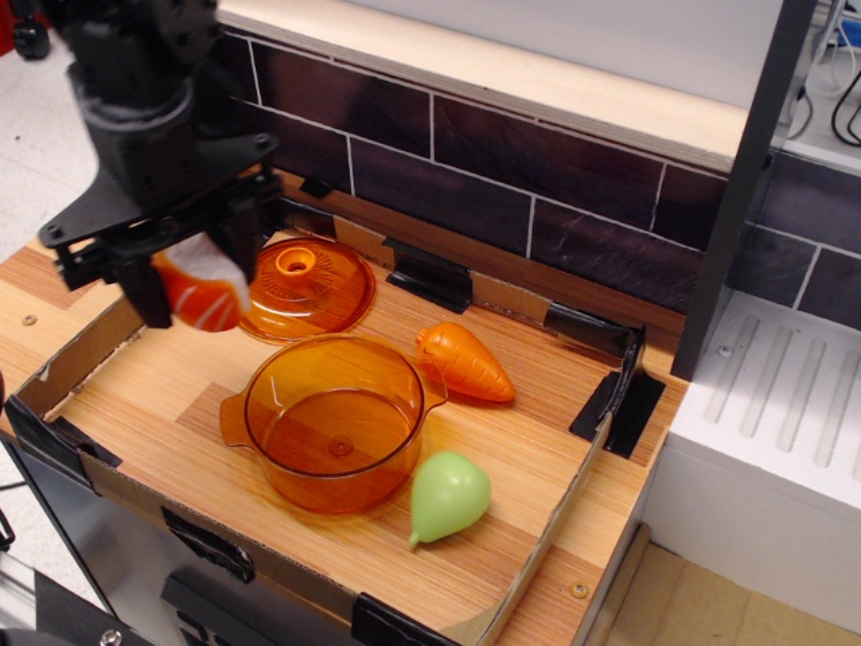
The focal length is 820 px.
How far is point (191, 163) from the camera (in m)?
0.32
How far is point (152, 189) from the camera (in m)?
0.31
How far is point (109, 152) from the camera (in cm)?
31.3
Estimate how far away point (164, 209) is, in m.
0.32
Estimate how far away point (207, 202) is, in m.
0.35
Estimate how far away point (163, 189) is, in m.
0.32
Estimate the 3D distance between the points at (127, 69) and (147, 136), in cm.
2.9
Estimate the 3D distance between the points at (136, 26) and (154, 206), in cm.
7.7
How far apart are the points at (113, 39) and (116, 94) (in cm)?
2.3
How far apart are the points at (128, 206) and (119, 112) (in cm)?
4.6
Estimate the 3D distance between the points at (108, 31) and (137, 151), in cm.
4.7
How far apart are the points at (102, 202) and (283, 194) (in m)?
0.08
